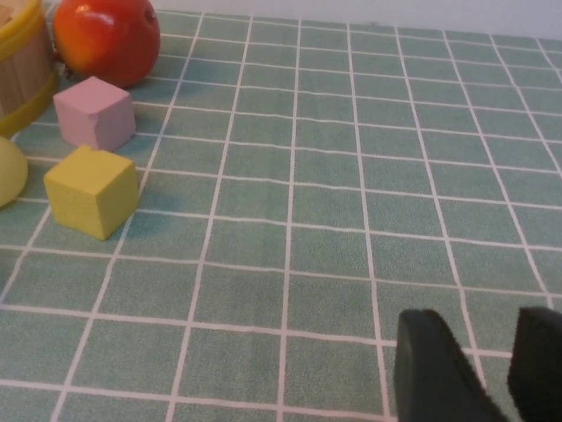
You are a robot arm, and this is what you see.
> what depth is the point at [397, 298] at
28.5 centimeters
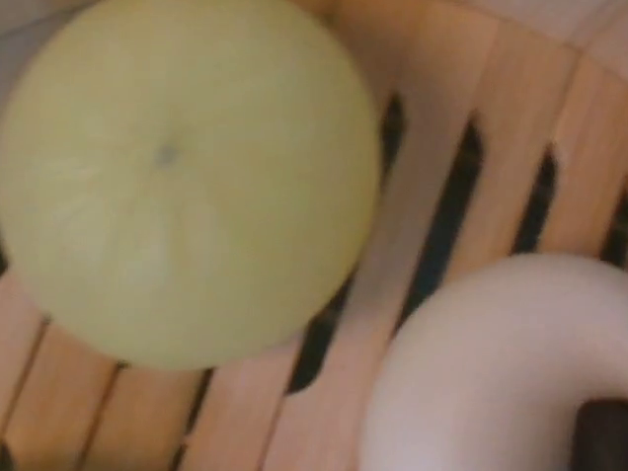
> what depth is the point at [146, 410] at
13.7 centimeters
